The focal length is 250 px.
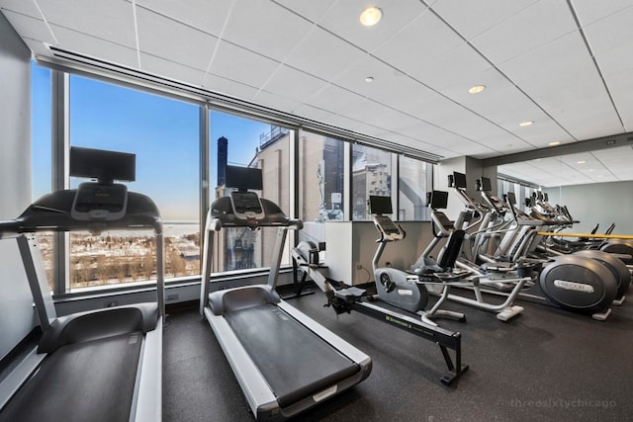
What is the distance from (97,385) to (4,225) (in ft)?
4.16

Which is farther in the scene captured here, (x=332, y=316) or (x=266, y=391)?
(x=332, y=316)

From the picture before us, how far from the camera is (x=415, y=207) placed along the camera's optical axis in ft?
23.5

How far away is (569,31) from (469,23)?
0.94m

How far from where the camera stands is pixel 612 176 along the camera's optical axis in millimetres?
6234

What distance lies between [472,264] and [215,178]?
14.3ft

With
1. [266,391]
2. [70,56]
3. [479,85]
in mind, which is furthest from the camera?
[479,85]

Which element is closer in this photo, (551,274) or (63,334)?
(63,334)

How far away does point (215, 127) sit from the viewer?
3801mm

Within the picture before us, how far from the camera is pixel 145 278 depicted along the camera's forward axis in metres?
3.32

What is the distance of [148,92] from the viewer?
332cm

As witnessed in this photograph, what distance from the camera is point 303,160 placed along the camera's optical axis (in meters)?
4.74

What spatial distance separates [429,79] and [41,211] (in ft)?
13.5

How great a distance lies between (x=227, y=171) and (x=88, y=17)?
1700mm

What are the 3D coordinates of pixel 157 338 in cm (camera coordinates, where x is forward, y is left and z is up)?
(221, 140, -112)

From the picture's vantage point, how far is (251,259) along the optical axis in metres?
4.21

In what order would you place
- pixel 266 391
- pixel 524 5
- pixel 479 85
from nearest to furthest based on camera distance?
pixel 266 391, pixel 524 5, pixel 479 85

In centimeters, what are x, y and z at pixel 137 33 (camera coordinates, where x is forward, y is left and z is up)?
(232, 165, 164)

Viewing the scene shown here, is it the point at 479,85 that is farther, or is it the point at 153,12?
the point at 479,85

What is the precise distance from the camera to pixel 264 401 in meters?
1.45

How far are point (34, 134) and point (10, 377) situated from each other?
238cm

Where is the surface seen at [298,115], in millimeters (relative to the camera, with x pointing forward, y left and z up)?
(4230, 309, 1618)

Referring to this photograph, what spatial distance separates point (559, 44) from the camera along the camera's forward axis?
7.95ft
